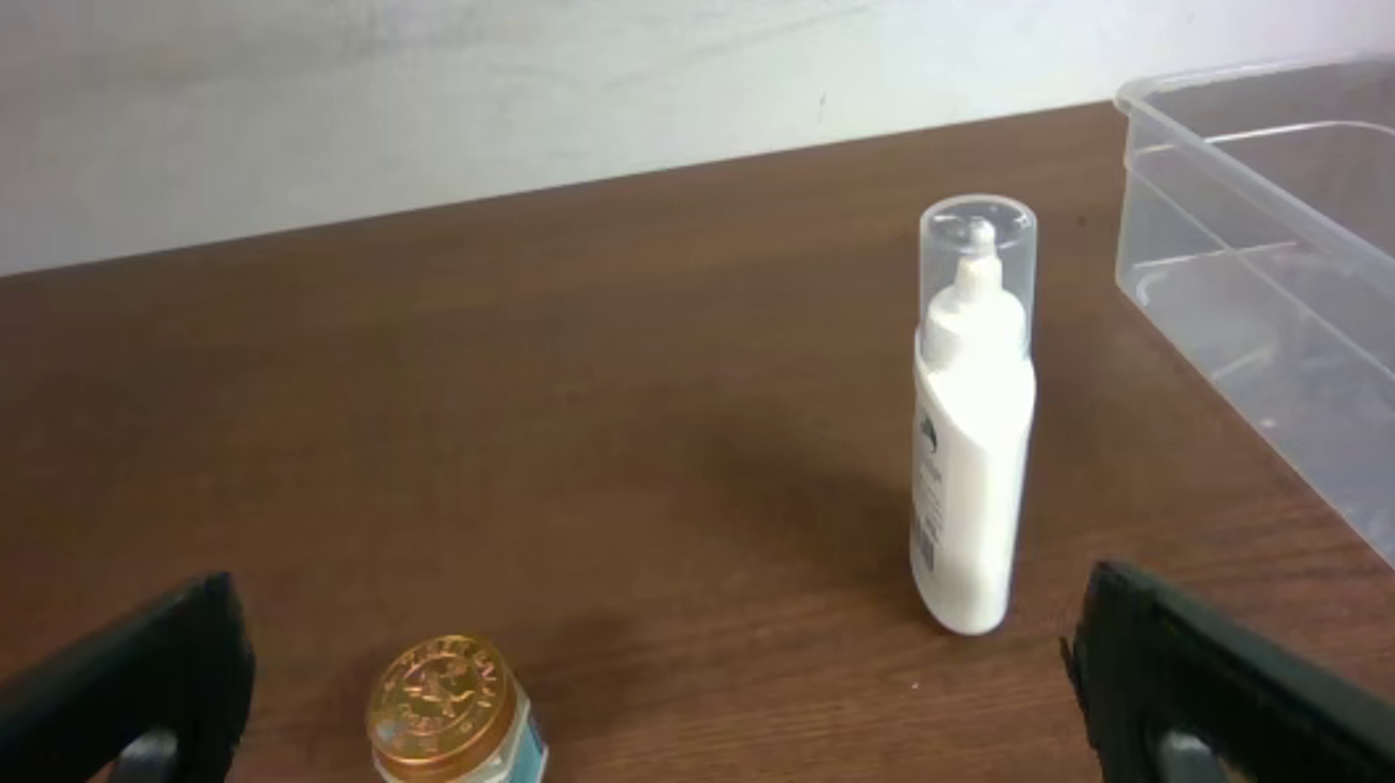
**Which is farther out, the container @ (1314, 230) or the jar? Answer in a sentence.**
Between the container @ (1314, 230) and the jar, the one lying at greater depth is the container.

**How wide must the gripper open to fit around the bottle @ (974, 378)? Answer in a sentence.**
In reality, the bottle @ (974, 378) is 29 mm wide.

